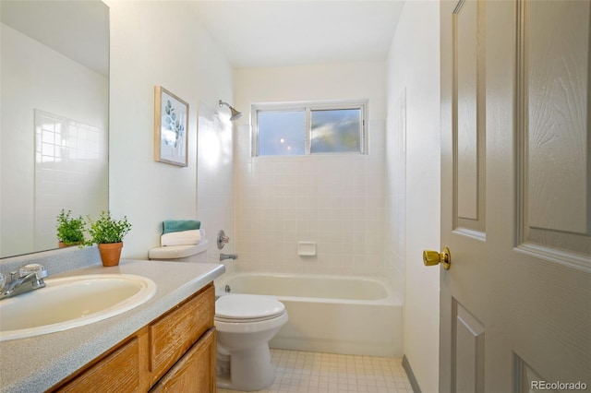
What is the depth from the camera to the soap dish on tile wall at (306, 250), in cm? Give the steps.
Opposite edges: (297, 249), (316, 249)
Actual size parallel to the image plane ≈ 19.2 cm
Apparent size = 316 − 297 = 19 px
Focal length ≈ 270 px
Depth = focal length × actual size ÷ apparent size = 270 × 19.2 ÷ 19 = 272.8 cm
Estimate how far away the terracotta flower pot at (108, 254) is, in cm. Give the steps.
Opposite edges: (97, 246), (123, 246)
Actual size parallel to the image plane ≈ 10.6 cm
Apparent size = 123 − 97 = 26 px
Depth = focal length × actual size ÷ apparent size = 270 × 10.6 ÷ 26 = 110.1 cm
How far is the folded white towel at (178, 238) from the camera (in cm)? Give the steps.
Opposite edges: (160, 240), (202, 236)
Actual size parallel to the image plane ≈ 24.8 cm
Apparent size = √((202 − 160)² + (240 − 236)²) = 42 px
Depth = focal length × actual size ÷ apparent size = 270 × 24.8 ÷ 42 = 159.4 cm
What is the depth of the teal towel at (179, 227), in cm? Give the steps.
Opposite edges: (162, 227), (200, 222)
Actual size parallel to the image plane ≈ 24.1 cm
Apparent size = √((200 − 162)² + (227 − 222)²) = 38 px
Depth = focal length × actual size ÷ apparent size = 270 × 24.1 ÷ 38 = 171.2 cm
